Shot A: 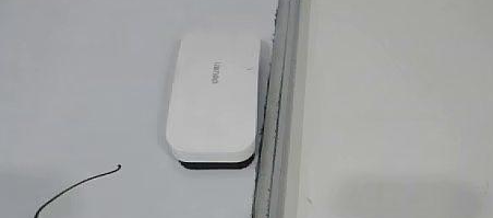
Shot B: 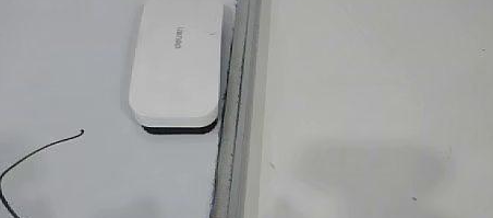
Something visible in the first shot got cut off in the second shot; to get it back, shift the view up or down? up
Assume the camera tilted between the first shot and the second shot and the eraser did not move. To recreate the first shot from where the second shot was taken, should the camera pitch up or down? up
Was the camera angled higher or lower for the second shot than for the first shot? lower
